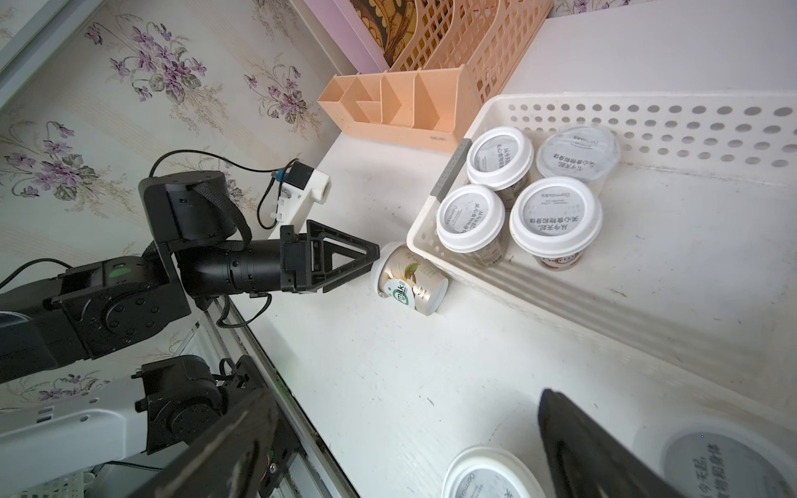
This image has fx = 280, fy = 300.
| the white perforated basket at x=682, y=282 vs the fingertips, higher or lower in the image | higher |
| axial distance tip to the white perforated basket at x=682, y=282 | 14.3 centimetres |
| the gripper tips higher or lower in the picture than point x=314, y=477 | higher |
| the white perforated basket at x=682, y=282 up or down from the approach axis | down |
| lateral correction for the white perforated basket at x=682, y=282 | 24.2 centimetres to the right |
